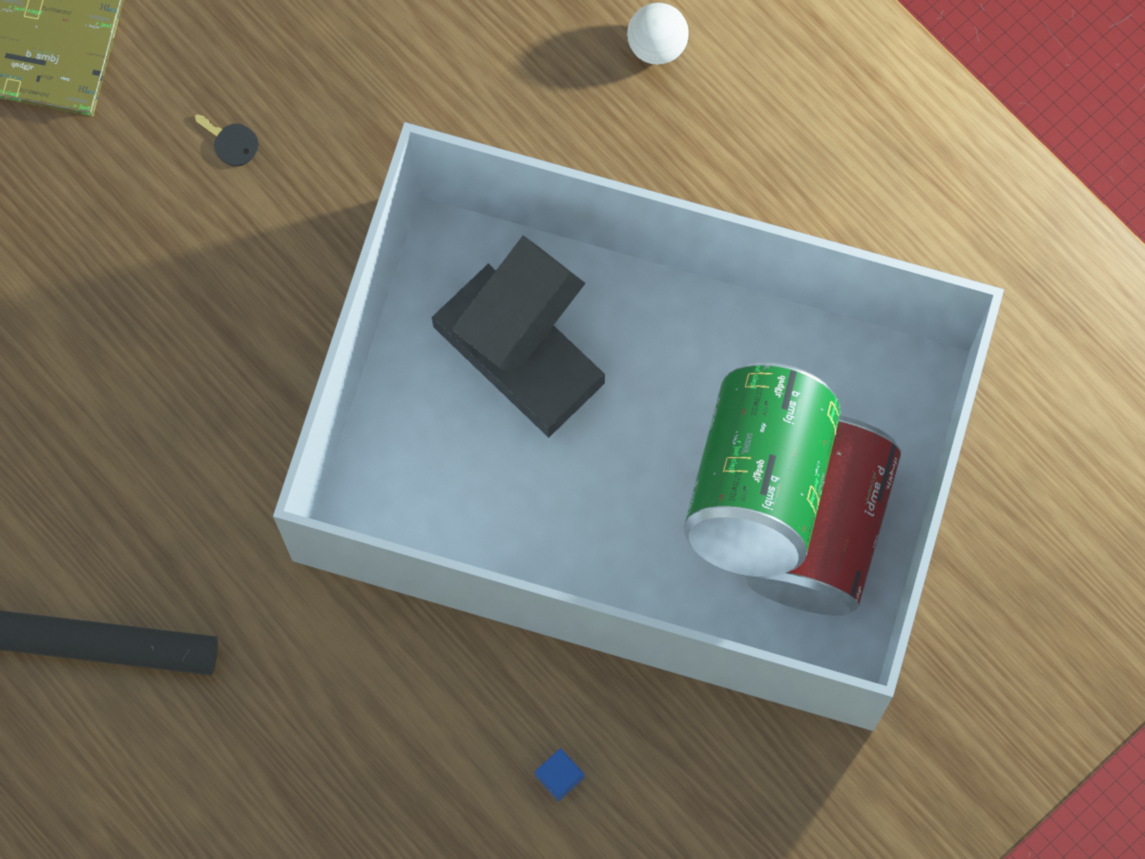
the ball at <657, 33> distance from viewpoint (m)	1.91
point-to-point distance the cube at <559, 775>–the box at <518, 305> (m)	0.29
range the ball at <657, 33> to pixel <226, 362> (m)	0.35
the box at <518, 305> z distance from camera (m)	1.83
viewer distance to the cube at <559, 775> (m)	1.80
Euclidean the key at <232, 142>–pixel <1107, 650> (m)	0.65
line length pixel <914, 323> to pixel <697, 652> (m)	0.27
